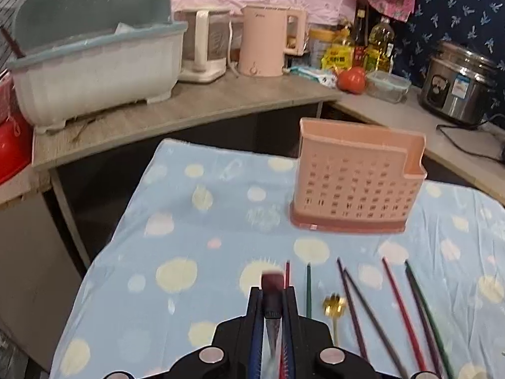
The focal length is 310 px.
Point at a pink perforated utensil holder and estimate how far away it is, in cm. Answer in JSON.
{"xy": [359, 176], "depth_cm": 39.4}
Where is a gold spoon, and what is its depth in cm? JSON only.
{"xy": [334, 305], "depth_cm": 34.1}
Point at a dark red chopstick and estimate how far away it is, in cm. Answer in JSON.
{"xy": [406, 320], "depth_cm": 33.2}
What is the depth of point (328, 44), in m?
0.988
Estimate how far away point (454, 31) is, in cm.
92.3
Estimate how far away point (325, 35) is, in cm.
98.0
